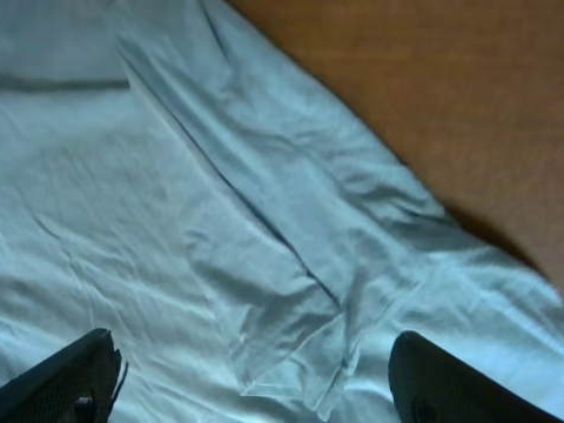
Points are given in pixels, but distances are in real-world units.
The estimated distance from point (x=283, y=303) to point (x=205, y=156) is 102 millimetres.
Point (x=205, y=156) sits 226 millimetres from the camera.
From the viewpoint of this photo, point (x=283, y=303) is 236 millimetres away.
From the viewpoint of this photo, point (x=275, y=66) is 208 millimetres away.
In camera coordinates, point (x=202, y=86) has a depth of 218 millimetres.
